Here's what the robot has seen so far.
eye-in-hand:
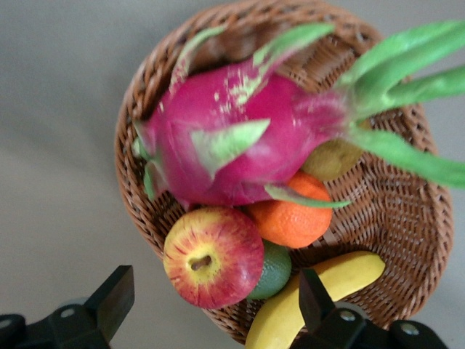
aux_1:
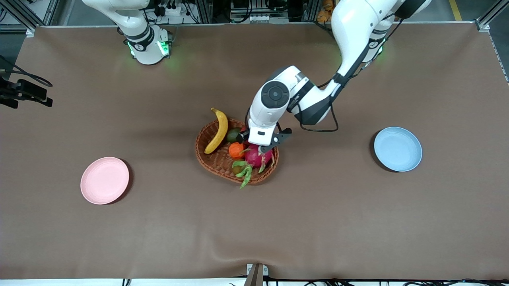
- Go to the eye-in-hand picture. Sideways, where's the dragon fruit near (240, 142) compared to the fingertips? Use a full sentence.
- The TCP must translate sideways to align with the dragon fruit near (240, 142), by 1.3 centimeters right.
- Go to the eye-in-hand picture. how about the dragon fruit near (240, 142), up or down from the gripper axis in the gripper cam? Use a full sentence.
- As shown by the wrist cam, the gripper reaches the dragon fruit near (240, 142) in aim by moving up.
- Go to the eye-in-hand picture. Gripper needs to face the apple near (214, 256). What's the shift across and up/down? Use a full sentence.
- Pointing the fingers straight at the apple near (214, 256) calls for a shift of 0.3 centimeters left and 0.8 centimeters up.
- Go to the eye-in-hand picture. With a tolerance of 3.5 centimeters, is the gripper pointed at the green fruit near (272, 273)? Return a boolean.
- False
